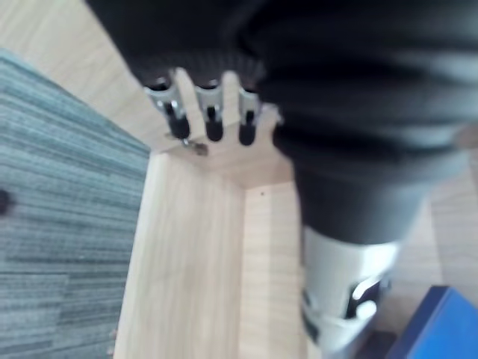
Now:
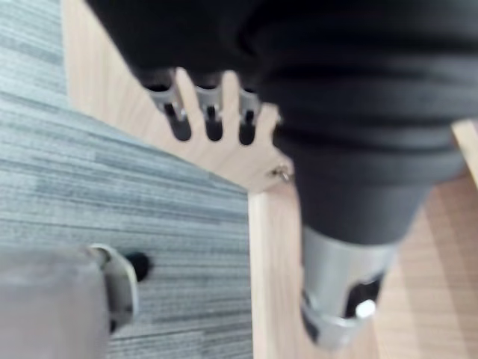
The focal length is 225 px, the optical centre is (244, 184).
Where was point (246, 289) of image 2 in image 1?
[127, 241]
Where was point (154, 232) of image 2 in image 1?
[21, 168]
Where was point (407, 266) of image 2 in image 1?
[274, 236]
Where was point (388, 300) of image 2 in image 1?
[255, 262]
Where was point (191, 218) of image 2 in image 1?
[74, 162]
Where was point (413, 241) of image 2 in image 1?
[282, 217]
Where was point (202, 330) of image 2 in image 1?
[68, 274]
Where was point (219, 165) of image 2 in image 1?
[116, 112]
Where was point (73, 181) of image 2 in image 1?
out of view
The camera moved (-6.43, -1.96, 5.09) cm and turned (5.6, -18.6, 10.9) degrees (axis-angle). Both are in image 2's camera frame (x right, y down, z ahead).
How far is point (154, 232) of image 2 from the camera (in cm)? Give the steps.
In image 1: (21, 168)
Lens distortion: small
Without the rotation = (21, 168) rotated by (-5.6, 18.6, -10.9) degrees = (135, 219)
Parallax in x = 135 - 154 = -19 px
Pixels from centre = 135 - 244 = -109 px
Depth = (focal length * move right - pixels from centre * move ahead) / parallax = (225 * (-6.43) - (-109) * 5.09) / (-19) = (-1446.75 - (-554.81)) / (-19) = -891.94 / (-19) = 46.9 cm
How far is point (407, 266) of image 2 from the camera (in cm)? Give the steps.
In image 1: (274, 236)
Lens distortion: small
Without the rotation = (274, 236) rotated by (-5.6, 18.6, -10.9) degrees = (370, 252)
Parallax in x = 370 - 407 = -37 px
Pixels from centre = 370 - 244 = 126 px
Depth = (focal length * move right - pixels from centre * move ahead) / parallax = (225 * (-6.43) - 126 * 5.09) / (-37) = (-1446.75 - 641.34) / (-37) = -2088.09 / (-37) = 56.4 cm
